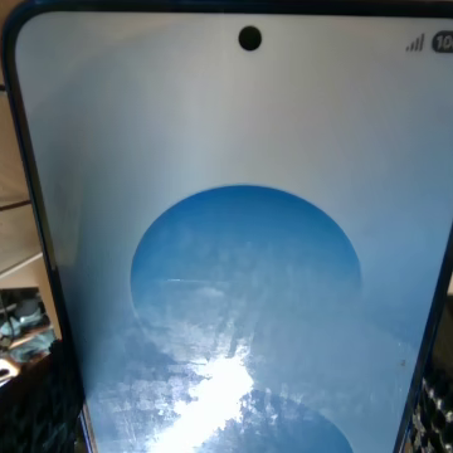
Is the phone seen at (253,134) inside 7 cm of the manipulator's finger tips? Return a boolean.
true

